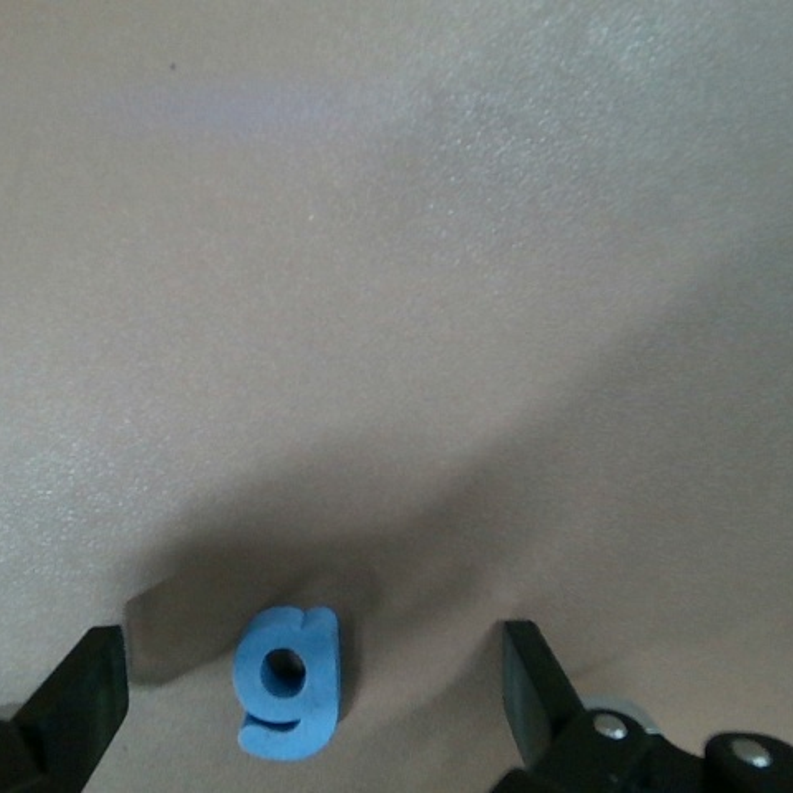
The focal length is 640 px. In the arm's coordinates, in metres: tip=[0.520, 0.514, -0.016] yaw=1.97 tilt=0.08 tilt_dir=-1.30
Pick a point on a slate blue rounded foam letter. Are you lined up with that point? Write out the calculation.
Slate blue rounded foam letter: at (293, 709)
Going straight down, the gripper lands at: (314, 631)
Gap right in the picture ≈ -0.002 m
Gap up in the picture ≈ -0.009 m
Picture right, in the arm's axes = (cos(yaw), sin(yaw)) = (cos(1.97), sin(1.97)) = (-0.389, 0.921)
Picture up, in the arm's axes = (-sin(yaw), cos(yaw)) = (-0.921, -0.389)
Move = gap right × picture right + gap up × picture up = -0.002 × (-0.389, 0.921) + (-0.009) × (-0.921, -0.389) = (0.009, 0.002) m
New position = tip + move = (0.520, 0.514) + (0.009, 0.002) = (0.529, 0.516) m
Distance to move = √(0.009² + 0.002²) = 0.009 m
Lined up (within 0.02 m)? 0.009 < 0.02, so yes
